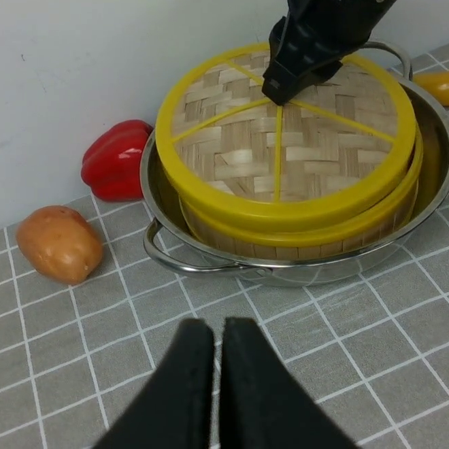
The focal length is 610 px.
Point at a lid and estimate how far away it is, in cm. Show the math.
Location: (286, 167)
Endpoints: (156, 124), (411, 155)
Apparent span = √((411 − 156)² + (155 − 124)²) = 257 px
Real span ≈ 21.3 cm
Depth = focal length × real span / apparent span = 610 × 21.3 / 257 = 50.6 cm
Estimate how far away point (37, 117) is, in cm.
57.3
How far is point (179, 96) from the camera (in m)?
0.552
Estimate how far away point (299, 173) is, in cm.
48.1
